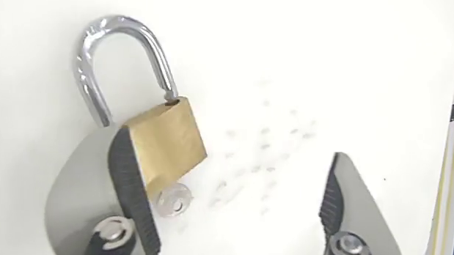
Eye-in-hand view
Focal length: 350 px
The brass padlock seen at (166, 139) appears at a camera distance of 0.159 meters.
